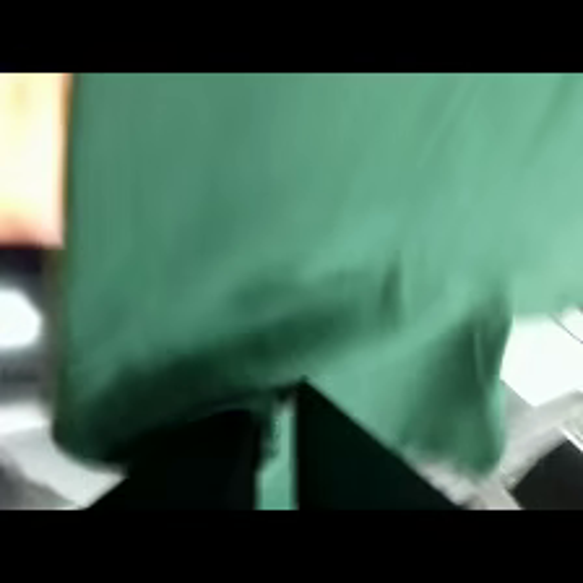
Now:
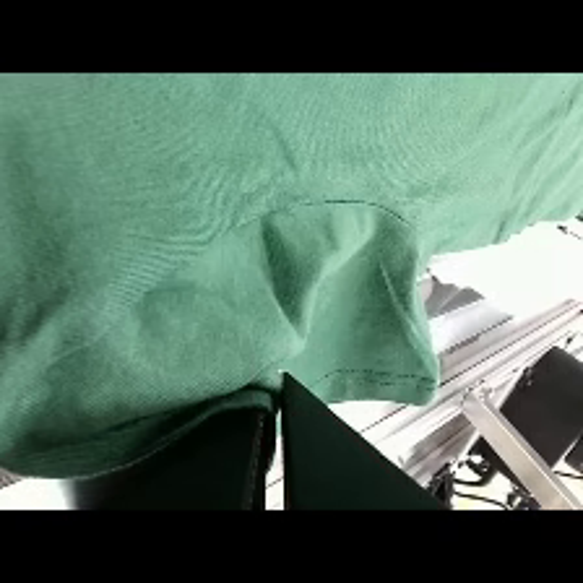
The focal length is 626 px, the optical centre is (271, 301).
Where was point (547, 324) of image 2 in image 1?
[558, 408]
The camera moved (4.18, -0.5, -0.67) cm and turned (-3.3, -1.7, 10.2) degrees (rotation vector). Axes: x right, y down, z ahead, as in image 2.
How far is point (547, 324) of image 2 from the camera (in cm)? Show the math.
Same point in image 1: (558, 408)
Lens distortion: small
Corrected for the turn = (558, 408) rotated by (3.3, 1.7, -10.2) degrees = (590, 318)
Disparity in x = 590 − 547 = 43 px
Pixels from centre = 590 − 271 = 319 px
Depth = (focal length × move right − pixels from centre × move ahead) / disparity = (626 × 4.18 − 319 × (-0.67)) / 43 = (2616.68 − (-213.73)) / 43 = 2830.41 / 43 = 65.8 cm
